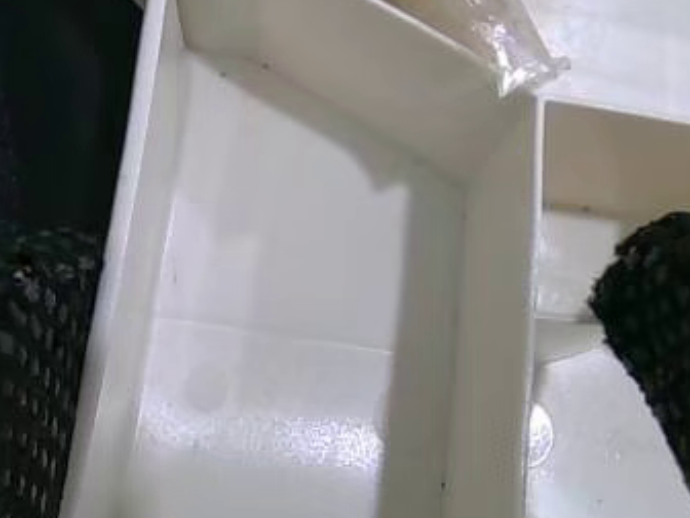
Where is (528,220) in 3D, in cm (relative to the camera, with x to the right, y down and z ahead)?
(3.0, -0.6, 13.9)

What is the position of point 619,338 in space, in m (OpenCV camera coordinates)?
(0.032, 0.009, 0.099)

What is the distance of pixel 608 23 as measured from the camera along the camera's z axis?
204 mm

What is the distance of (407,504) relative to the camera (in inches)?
6.17

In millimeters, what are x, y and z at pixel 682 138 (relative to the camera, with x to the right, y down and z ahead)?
(61, -22, 153)

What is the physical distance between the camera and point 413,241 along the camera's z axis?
16.9cm

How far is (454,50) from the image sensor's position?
0.137 meters

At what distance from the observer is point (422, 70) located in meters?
0.149

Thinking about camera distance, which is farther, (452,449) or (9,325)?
(452,449)

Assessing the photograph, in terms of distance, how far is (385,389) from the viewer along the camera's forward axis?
16.2 cm

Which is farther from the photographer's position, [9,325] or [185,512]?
[185,512]

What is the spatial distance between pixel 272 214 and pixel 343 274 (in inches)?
0.73

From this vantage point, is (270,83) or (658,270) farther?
(270,83)

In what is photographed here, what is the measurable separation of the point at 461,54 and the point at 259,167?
0.159 feet

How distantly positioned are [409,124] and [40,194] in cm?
7.4

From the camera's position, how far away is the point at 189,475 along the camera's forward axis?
0.495 ft

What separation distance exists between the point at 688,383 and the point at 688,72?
14.0 centimetres

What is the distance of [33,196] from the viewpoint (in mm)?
156

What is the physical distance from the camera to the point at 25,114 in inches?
6.30

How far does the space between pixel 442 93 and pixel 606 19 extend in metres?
0.073

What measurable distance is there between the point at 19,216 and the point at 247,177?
4.5 cm
